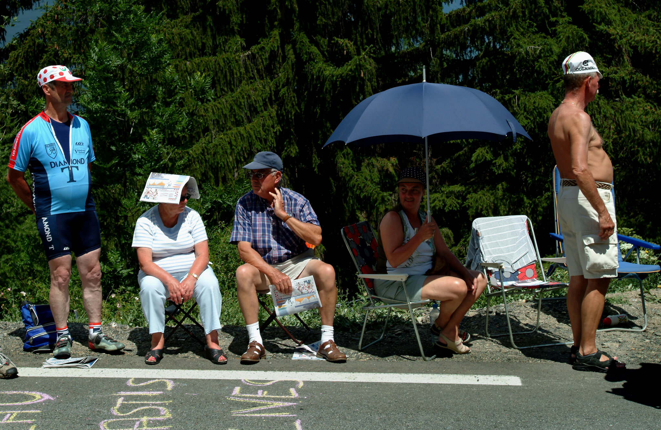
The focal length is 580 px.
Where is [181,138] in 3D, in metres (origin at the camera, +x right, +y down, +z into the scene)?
(-2.42, -1.25, 9.39)

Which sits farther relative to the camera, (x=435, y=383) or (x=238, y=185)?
(x=238, y=185)

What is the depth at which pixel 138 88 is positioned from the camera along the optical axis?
28.5 feet

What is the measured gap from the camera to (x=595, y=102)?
35.0 ft

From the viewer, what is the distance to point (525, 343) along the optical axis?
4.60 m

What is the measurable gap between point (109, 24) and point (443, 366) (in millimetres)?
6722

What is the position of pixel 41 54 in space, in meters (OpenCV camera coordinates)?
(-5.51, -3.07, 11.01)

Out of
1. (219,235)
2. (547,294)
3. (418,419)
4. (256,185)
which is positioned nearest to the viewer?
(418,419)

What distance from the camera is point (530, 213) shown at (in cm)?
1121

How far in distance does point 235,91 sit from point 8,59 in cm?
497

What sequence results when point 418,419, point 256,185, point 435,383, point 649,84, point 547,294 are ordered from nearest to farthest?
point 418,419 → point 435,383 → point 256,185 → point 547,294 → point 649,84

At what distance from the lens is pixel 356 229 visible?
4.74 metres

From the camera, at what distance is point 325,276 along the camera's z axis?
14.3ft

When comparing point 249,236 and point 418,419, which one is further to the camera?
point 249,236

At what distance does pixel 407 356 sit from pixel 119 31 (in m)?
6.20

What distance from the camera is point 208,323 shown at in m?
4.24

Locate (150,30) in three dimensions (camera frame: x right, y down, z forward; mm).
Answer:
(-2455, -2522, 7891)

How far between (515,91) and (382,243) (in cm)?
748

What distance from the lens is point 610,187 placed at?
157 inches

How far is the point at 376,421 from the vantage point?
300 centimetres

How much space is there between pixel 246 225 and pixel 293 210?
39 cm

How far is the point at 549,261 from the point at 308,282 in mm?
2256

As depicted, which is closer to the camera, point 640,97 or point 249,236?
point 249,236
